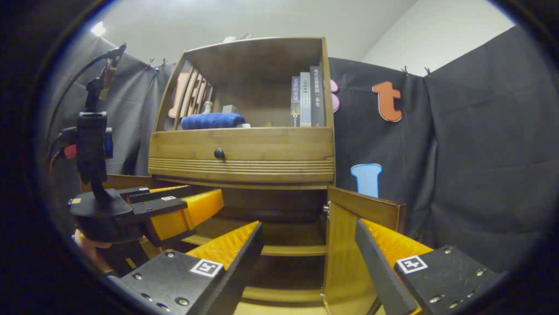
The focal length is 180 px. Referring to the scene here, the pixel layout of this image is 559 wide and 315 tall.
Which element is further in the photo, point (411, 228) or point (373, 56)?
point (373, 56)

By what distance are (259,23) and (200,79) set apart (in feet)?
4.577

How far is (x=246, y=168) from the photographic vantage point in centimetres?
39.4

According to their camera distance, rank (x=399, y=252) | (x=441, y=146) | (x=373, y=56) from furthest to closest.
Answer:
(x=373, y=56), (x=441, y=146), (x=399, y=252)

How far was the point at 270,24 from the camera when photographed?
1.391 metres

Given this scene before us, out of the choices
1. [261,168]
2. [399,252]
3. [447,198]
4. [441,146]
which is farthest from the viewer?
[441,146]

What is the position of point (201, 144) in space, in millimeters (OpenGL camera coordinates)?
(-201, 35, -412)

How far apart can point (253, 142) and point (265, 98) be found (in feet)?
1.473

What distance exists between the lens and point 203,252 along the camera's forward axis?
95mm

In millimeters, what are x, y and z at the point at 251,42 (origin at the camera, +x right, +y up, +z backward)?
(-122, 470, -501)

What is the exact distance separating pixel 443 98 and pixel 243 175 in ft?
3.583

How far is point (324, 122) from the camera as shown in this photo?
0.479 m

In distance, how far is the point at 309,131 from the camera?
39.8cm

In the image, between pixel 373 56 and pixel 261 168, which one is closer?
pixel 261 168

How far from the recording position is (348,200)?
0.266 metres

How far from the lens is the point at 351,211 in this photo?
0.251m

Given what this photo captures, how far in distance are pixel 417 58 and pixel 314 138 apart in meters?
1.444

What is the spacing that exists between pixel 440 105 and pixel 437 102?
38 mm

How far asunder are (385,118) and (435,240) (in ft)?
2.741

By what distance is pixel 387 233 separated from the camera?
0.106m

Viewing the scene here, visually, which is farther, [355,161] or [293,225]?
[355,161]

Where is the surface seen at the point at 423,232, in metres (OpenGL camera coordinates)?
(0.791, -0.509, -0.651)

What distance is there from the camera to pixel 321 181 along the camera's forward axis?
1.257ft
